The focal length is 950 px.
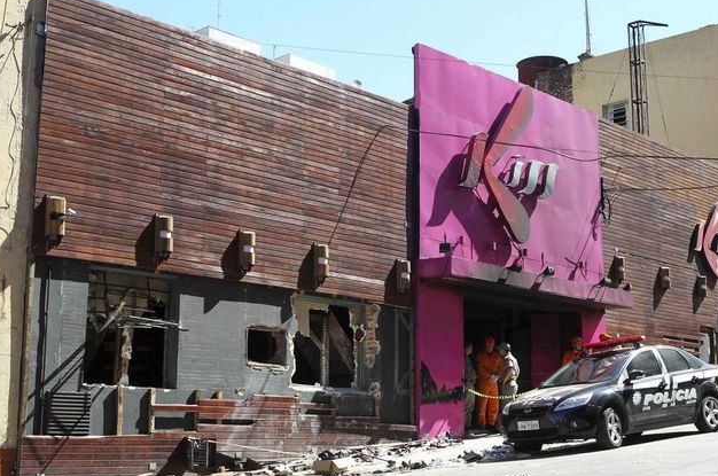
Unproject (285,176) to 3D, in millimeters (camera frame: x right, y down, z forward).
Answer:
(-1250, -1047, 16104)

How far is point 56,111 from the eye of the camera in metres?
13.4

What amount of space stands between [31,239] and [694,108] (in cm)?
2593

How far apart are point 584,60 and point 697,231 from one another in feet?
40.6

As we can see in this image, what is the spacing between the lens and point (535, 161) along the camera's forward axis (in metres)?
20.4

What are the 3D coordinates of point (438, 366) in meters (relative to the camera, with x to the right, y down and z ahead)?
(1.51, 2.43, 17.97)

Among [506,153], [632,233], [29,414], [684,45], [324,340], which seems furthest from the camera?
[684,45]

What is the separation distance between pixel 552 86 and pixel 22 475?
2825 centimetres

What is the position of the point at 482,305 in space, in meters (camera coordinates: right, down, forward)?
(2.83, 1.55, 21.83)

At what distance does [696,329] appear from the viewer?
2567cm

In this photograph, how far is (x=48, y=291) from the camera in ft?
42.4

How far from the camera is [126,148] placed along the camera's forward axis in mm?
14090

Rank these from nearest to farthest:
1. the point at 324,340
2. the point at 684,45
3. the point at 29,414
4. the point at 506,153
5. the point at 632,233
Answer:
1. the point at 29,414
2. the point at 324,340
3. the point at 506,153
4. the point at 632,233
5. the point at 684,45

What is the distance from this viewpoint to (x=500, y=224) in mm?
19554

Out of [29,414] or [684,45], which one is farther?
[684,45]

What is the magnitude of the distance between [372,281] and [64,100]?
6339 millimetres

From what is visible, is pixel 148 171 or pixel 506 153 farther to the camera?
pixel 506 153

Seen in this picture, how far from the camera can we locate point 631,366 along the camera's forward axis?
49.2 ft

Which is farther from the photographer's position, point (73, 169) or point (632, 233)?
point (632, 233)

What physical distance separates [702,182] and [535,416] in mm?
14908

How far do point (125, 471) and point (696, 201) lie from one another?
18.8 m

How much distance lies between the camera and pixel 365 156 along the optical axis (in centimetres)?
1751

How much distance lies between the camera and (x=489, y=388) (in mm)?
18741
